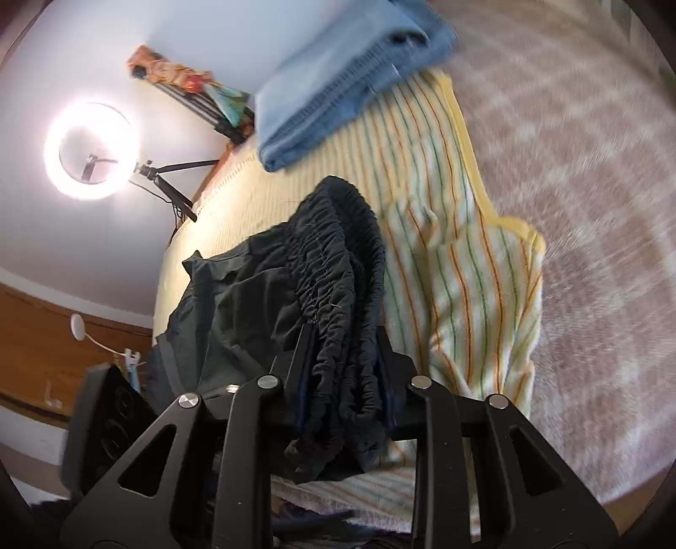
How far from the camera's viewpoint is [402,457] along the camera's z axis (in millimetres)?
122

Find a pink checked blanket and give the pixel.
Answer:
[592, 210]

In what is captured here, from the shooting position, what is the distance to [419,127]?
0.18 metres

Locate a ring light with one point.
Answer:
(91, 150)

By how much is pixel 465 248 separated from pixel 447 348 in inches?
2.08

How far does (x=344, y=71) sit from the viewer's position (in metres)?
0.20

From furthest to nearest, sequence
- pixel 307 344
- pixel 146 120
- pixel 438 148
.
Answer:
pixel 146 120 > pixel 438 148 > pixel 307 344

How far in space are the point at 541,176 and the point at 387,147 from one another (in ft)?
0.41

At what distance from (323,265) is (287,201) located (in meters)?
0.17

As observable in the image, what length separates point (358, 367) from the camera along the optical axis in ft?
0.30

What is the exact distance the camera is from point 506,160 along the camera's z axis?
131mm

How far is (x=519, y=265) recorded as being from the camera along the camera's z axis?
0.11 meters

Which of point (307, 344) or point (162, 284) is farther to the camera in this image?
point (162, 284)

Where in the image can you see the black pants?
[270, 304]

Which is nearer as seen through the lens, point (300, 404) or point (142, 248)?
point (300, 404)

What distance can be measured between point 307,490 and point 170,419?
0.17 metres

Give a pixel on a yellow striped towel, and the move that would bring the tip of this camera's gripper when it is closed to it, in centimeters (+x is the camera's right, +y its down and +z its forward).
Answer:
[464, 270], offset (6.5, -3.6, -0.4)

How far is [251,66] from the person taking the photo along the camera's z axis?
1.247ft

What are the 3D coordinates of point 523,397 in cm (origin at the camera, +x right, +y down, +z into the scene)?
(9.0, 6.3, 9.2)

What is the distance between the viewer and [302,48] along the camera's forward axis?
36.3cm

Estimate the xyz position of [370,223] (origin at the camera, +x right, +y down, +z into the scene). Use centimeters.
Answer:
(1.7, -2.4, 13.4)
